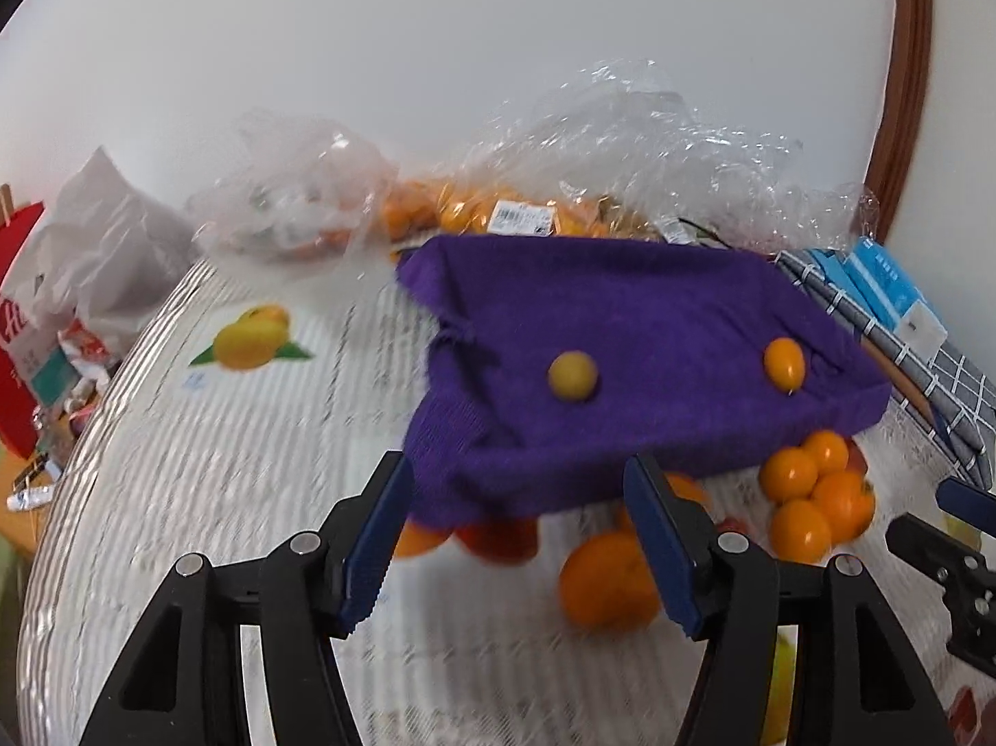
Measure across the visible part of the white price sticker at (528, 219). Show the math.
Real span ≈ 5.8 cm
Edge pixels: (492, 215), (553, 223)
Span in pixels = √((553 - 492)² + (223 - 215)²) = 62 px
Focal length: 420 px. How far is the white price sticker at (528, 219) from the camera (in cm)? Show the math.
Depth = focal length · real span / span in pixels = 420 · 5.8 / 62 = 39.3 cm
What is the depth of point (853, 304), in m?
0.303
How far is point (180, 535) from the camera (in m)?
0.134
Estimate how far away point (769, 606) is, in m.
0.054
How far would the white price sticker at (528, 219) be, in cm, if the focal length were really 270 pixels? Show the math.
Depth = focal length · real span / span in pixels = 270 · 5.8 / 62 = 25.3 cm
